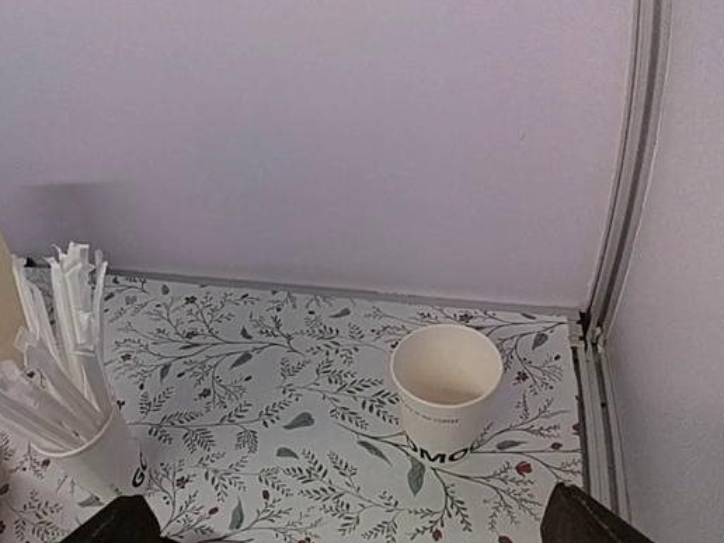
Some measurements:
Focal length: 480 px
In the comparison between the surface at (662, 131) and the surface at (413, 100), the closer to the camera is the surface at (662, 131).
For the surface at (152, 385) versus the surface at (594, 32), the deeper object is the surface at (152, 385).
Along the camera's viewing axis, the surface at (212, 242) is 65.1 centimeters out.
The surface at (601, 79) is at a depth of 41.8 centimeters.
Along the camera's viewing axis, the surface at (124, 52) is 50.9 centimeters out.
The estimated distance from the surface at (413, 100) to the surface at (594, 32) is 20.3 centimeters.
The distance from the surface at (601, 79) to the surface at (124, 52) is 55.4 centimeters.
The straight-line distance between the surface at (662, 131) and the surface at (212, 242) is 57.5 centimeters.
